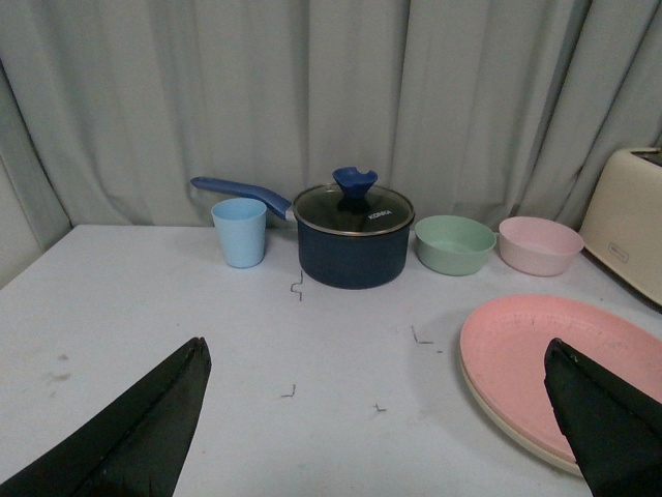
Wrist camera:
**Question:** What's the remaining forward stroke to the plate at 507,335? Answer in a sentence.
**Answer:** The fingertips would come level with the plate at 507,335 after a forward move of 0.279 m.

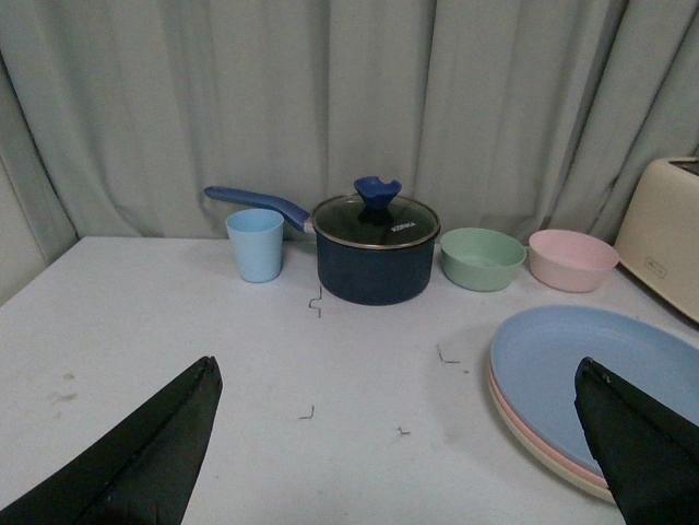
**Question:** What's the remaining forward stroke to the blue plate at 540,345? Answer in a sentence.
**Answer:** The fingertips would come level with the blue plate at 540,345 after a forward move of 0.291 m.

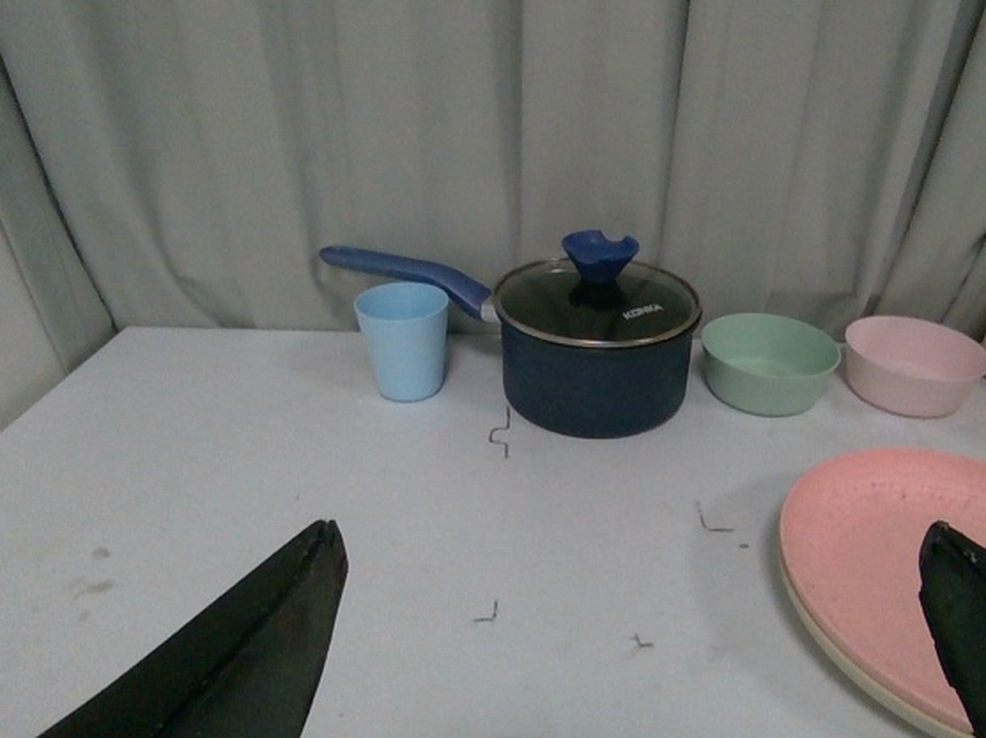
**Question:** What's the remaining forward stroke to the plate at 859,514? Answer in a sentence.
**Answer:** The fingertips would come level with the plate at 859,514 after a forward move of 0.283 m.

